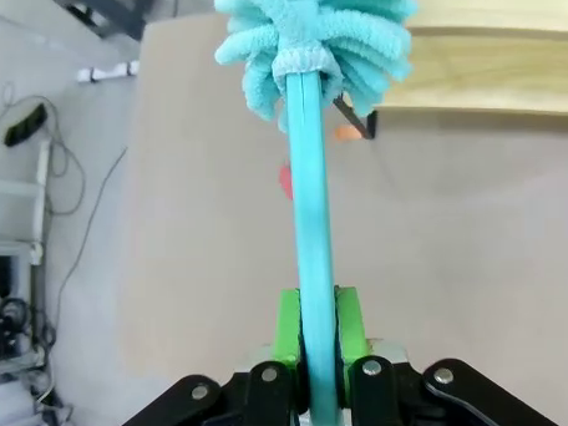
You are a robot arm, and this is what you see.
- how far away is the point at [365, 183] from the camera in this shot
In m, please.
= 0.583
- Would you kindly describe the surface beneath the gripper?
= It is a plain, flat beige surface with a lighter grey floor to its left.
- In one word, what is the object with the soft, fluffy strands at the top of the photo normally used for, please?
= Dusting
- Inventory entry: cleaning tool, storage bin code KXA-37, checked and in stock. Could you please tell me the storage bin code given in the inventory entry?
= Bin code KXA-37
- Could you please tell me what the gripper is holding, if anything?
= It is holding the light blue stick of a fluffy duster.
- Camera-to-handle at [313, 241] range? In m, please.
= 0.119
